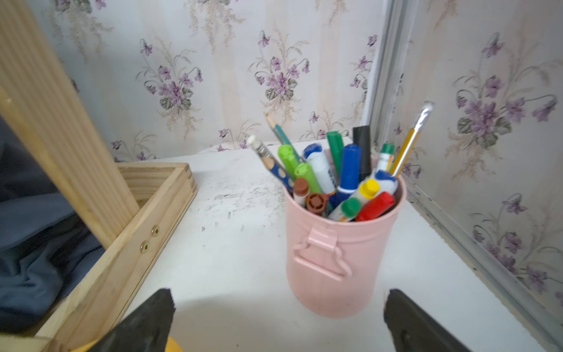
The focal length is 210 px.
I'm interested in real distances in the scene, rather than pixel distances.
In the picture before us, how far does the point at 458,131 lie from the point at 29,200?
1.795 ft

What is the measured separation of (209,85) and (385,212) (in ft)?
1.392

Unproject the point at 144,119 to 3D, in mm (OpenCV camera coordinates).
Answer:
(-300, -115, 461)

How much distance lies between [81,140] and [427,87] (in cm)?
48.6

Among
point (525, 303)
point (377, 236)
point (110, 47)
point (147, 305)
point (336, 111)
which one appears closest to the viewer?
point (147, 305)

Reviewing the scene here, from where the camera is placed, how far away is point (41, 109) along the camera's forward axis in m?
0.150

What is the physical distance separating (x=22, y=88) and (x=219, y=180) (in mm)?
259

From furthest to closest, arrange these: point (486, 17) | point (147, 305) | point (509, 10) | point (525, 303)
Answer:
point (486, 17) → point (509, 10) → point (525, 303) → point (147, 305)

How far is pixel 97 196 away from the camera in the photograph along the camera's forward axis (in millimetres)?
192

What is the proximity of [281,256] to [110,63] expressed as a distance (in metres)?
0.466

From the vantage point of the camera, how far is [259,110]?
19.73 inches

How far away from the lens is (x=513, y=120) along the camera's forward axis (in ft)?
0.872

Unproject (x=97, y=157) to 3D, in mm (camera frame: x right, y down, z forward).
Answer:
(-170, -16, 193)

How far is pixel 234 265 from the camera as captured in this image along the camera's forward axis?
0.242 metres

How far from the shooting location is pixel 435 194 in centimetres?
38.4

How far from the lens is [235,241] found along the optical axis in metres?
0.268

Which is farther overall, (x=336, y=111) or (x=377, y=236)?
(x=336, y=111)

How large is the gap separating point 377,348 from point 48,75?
1.065 ft

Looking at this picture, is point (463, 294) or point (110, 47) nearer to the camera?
point (463, 294)

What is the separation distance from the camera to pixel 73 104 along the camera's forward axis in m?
0.172

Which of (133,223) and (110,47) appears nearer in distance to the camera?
(133,223)

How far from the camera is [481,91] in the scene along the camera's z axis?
298 millimetres

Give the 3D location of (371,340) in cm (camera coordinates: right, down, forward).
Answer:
(7.6, 13.1, 18.3)
